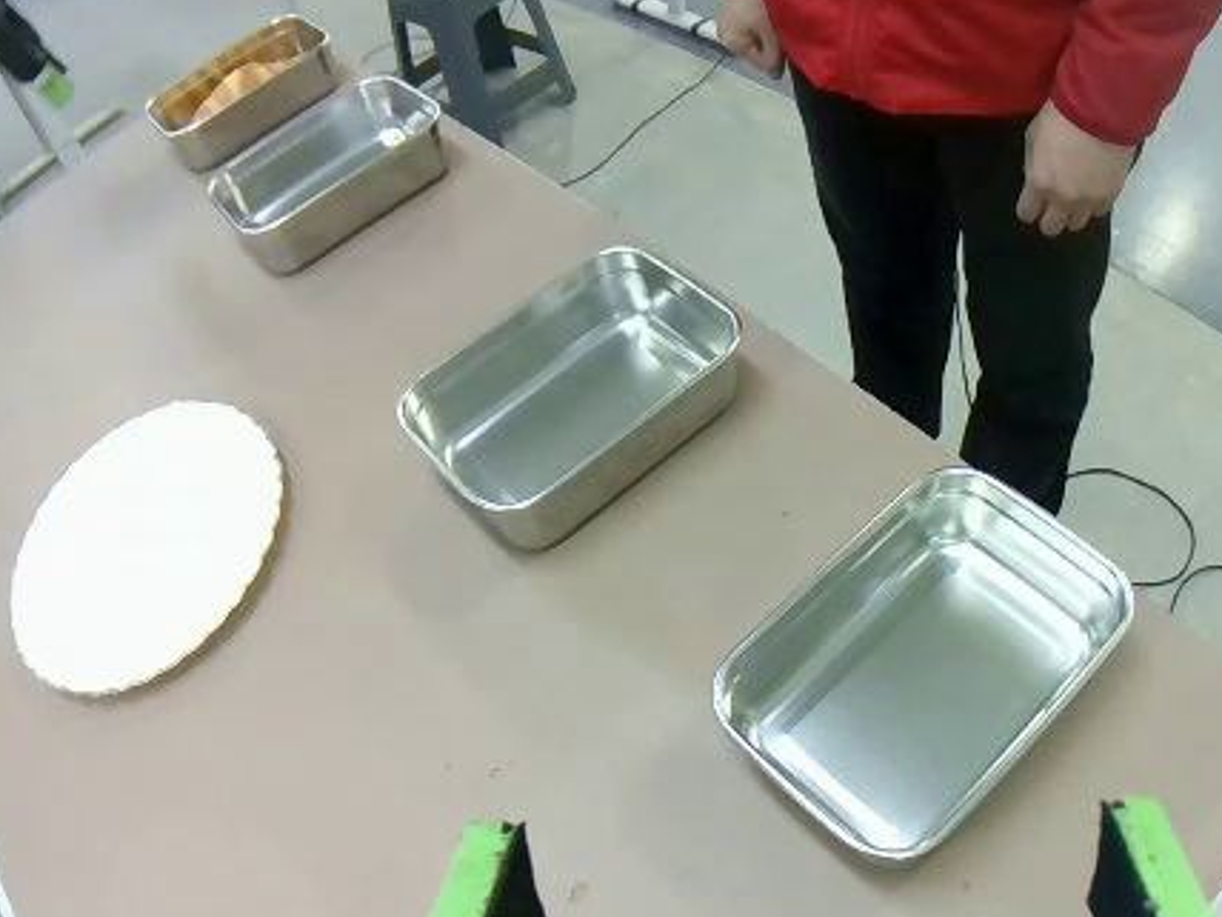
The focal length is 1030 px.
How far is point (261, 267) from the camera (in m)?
0.744
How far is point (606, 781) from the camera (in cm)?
49.9
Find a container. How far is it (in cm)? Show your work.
Position in the image: (609, 367)
Opposite edges: (454, 489), (703, 289)
Apparent size = sqrt((703 - 454)**2 + (489 - 289)**2) = 319 px
Real size ~ 19.2 cm
Depth = focal length * real size / apparent size = 1030 * 19.2 / 319 = 62.0 cm
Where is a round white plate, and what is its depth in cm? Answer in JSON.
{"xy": [147, 544], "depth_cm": 59.2}
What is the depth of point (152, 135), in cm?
89.8
